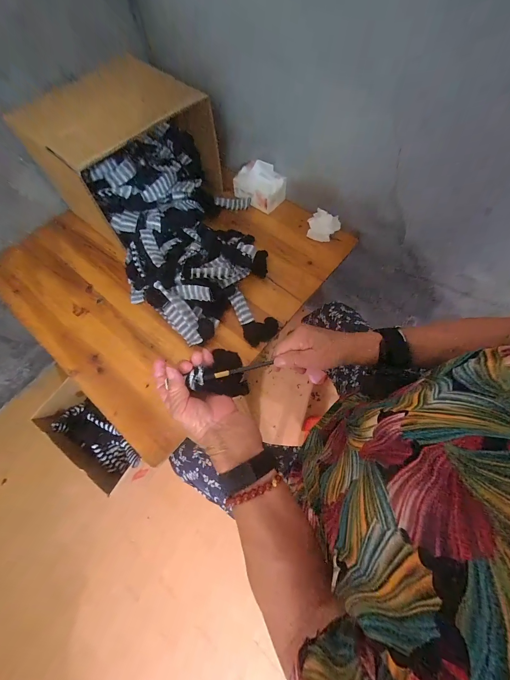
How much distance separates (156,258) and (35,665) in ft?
3.73

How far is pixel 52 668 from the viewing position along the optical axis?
71.8 centimetres

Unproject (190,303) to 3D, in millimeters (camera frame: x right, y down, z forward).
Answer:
(-148, -85, 606)

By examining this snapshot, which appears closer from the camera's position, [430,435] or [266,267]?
[430,435]

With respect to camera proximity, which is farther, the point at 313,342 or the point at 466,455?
the point at 313,342

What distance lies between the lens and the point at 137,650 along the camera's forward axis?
757 mm

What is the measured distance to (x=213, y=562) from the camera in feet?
2.77

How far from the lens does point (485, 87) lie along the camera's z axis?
318 mm

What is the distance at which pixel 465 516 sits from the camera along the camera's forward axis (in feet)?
0.51

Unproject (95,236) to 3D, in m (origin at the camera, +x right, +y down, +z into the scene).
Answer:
(-0.449, -0.291, 0.737)

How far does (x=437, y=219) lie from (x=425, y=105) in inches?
10.62

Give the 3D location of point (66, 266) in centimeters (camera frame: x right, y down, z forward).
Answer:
(-50.4, -19.6, 70.1)

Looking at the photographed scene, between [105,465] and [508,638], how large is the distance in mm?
899

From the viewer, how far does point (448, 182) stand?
47.5 cm

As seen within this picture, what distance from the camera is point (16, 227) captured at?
71.9 centimetres

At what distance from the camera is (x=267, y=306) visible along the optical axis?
0.65 metres

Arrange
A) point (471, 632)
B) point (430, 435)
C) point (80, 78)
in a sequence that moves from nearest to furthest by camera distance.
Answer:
point (471, 632)
point (430, 435)
point (80, 78)

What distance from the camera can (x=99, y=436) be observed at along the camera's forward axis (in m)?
0.80

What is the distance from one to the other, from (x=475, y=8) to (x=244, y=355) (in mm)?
535

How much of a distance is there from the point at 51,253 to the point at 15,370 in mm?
520

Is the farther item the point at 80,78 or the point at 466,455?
the point at 80,78

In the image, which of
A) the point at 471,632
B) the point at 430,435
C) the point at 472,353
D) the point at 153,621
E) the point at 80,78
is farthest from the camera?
the point at 153,621

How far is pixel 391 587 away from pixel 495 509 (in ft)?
0.27
